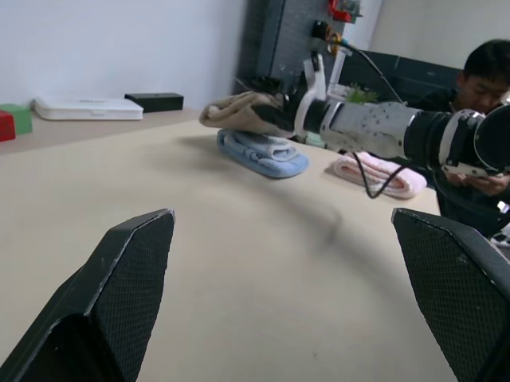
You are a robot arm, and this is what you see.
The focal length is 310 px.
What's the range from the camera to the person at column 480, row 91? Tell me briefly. 40.1 inches or so.
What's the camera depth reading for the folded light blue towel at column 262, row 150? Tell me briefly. I'd say 22.3 inches.
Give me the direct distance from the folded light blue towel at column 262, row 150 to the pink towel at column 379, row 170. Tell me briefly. 9.4 inches or so.
